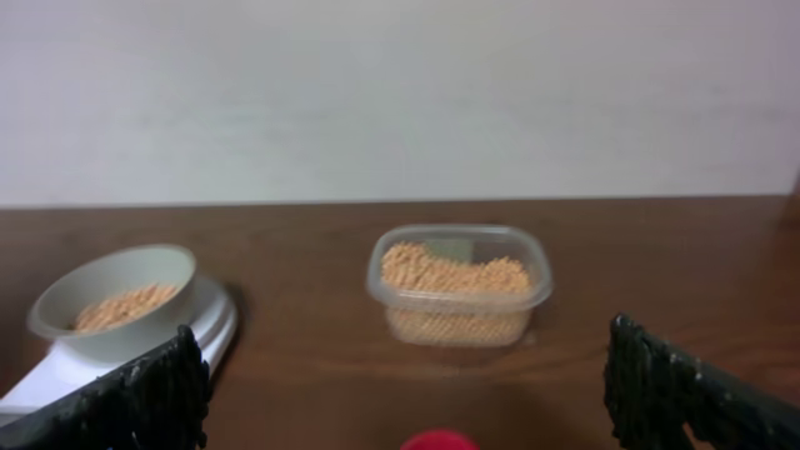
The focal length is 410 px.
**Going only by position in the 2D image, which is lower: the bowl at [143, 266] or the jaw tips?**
the jaw tips

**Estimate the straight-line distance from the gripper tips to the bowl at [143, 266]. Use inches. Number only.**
15.0

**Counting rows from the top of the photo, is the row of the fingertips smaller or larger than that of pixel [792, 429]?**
smaller

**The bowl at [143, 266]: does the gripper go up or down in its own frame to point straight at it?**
down

